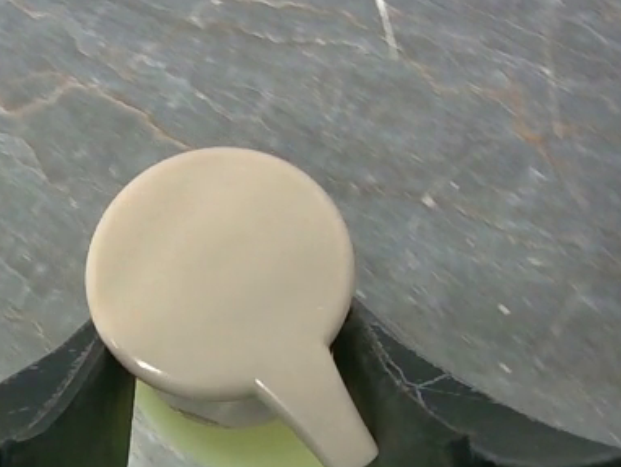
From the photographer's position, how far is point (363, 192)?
1.020 feet

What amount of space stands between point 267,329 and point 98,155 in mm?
238

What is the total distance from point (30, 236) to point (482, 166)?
22.4 centimetres

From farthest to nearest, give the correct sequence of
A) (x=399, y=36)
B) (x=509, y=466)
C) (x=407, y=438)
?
(x=399, y=36)
(x=407, y=438)
(x=509, y=466)

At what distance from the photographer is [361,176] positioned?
31.4cm

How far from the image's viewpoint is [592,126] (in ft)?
1.058

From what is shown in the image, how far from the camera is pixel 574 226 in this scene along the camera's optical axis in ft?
1.004

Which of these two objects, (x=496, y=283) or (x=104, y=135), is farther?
(x=104, y=135)

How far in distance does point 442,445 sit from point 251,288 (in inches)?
2.03

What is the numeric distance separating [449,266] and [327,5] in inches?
6.09

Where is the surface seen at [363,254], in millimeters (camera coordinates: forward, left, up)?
(301, -24, -10)

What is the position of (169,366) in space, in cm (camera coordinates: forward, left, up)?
(10.5, 2.4, -2.3)

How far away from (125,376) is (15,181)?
9.21 inches

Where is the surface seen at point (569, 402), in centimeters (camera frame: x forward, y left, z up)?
(28.1, -11.0, -7.2)

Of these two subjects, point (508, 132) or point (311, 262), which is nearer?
point (311, 262)

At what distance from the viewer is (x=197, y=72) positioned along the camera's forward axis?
0.333 meters

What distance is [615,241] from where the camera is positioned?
30.4cm

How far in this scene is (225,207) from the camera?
0.394 feet

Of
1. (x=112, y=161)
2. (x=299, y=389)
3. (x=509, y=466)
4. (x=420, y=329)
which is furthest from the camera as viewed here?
(x=112, y=161)

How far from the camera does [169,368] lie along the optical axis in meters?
0.105

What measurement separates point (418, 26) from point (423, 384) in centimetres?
28.0

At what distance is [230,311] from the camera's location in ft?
0.362

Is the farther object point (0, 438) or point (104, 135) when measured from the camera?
point (104, 135)
